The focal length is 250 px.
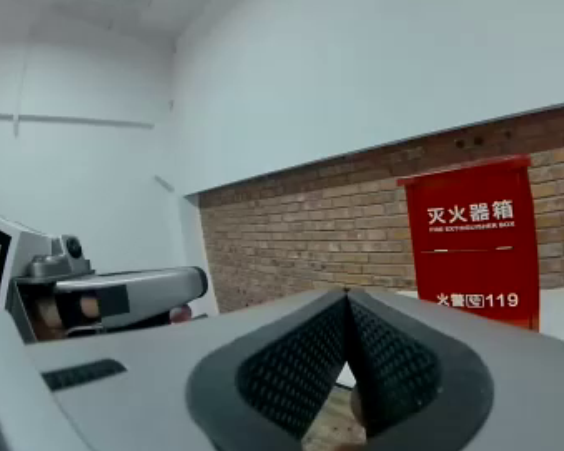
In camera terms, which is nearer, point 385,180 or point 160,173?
point 385,180

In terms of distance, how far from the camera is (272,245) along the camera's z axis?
1717 millimetres

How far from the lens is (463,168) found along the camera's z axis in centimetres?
49.2

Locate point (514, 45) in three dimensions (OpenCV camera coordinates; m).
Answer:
(0.731, -0.548, 0.435)

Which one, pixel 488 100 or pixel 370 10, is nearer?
pixel 488 100

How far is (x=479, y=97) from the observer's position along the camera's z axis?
579mm

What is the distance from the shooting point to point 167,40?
2.263 meters

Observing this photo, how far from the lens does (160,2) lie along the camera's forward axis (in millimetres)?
1714

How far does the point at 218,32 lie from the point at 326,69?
50.01 inches

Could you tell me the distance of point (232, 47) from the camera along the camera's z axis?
154.7 centimetres

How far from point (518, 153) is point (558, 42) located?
0.425 metres

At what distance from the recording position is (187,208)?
7.940ft

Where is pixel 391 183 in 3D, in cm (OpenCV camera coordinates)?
(47.8, -17.0, 102.4)

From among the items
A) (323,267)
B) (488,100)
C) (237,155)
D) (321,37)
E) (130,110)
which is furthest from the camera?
(130,110)

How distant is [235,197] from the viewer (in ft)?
6.416

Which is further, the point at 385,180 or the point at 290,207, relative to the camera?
the point at 290,207

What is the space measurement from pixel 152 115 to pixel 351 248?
7.294ft

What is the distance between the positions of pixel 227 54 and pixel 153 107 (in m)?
1.081

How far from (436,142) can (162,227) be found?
2311 millimetres

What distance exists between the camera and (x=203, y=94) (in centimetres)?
189.3

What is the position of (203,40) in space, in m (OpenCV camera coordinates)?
(-0.782, -1.529, 1.853)

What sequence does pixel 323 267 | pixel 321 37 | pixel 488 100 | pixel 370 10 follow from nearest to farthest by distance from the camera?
pixel 488 100, pixel 370 10, pixel 321 37, pixel 323 267

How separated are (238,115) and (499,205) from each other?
153.6cm
